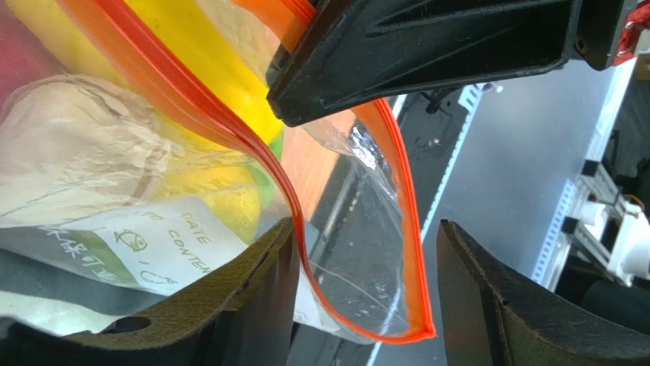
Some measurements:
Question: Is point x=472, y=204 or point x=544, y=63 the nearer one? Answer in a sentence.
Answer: Point x=544, y=63 is closer to the camera.

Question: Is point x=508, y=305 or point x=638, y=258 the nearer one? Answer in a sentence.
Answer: Point x=508, y=305 is closer to the camera.

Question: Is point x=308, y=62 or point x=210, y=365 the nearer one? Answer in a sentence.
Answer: Point x=210, y=365 is closer to the camera.

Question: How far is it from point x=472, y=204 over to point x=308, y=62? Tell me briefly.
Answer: About 52.7 cm.

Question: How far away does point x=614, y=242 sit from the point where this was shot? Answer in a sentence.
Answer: The depth is 97.5 cm.

